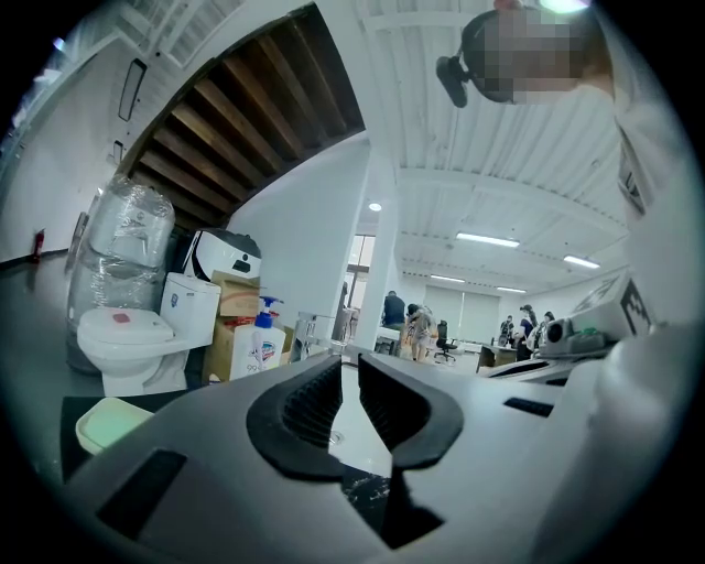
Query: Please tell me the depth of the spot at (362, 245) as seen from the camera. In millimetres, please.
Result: About 5257 millimetres.
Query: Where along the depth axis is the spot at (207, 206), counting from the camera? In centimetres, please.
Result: Its depth is about 148.9 centimetres.
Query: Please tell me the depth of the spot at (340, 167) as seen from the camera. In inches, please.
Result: The spot at (340, 167) sits about 57.2 inches away.
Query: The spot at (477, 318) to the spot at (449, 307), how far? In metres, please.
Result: About 1.004 metres.
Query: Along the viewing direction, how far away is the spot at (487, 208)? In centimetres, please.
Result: Somewhere near 204.8 centimetres.
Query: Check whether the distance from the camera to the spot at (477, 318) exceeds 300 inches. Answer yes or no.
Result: No.
